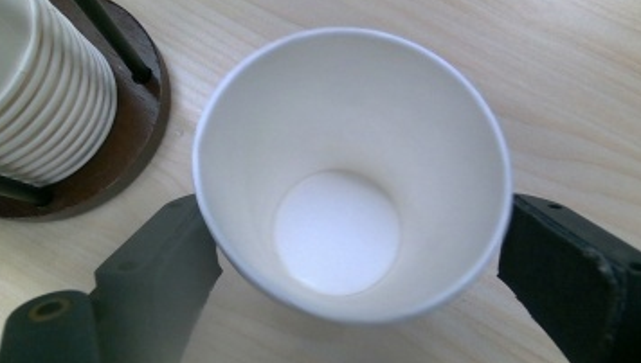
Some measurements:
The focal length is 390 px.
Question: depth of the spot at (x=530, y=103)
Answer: 18.3 cm

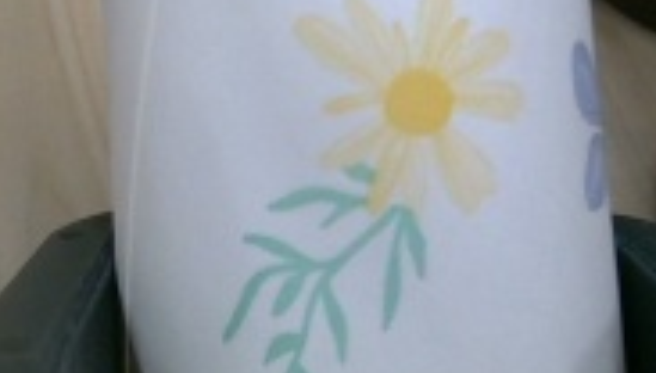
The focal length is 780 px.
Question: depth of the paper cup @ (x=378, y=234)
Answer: 5.8 cm

